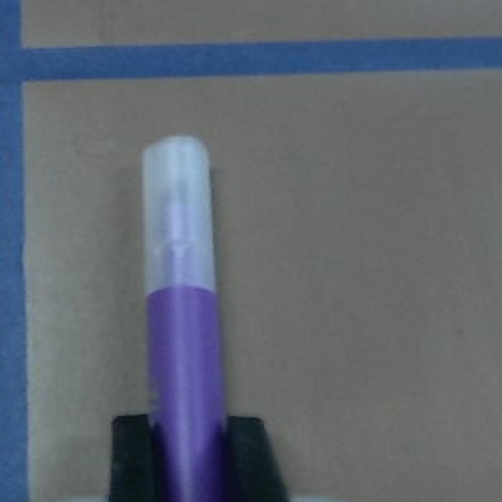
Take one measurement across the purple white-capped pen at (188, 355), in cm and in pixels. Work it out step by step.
Actual size ≈ 1.4 cm
Edges: (151, 358), (220, 354)
Size in pixels = sqrt((220 - 151)^2 + (358 - 354)^2) = 69 px
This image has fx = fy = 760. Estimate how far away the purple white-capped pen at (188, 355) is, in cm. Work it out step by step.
Depth = focal length * actual size / size in pixels = 760 * 1.4 / 69 = 15.4 cm
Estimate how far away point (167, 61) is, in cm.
19.9
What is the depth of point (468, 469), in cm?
16.1
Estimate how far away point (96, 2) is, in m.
0.206
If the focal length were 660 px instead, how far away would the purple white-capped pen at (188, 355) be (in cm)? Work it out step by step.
Depth = focal length * actual size / size in pixels = 660 * 1.4 / 69 = 13.4 cm
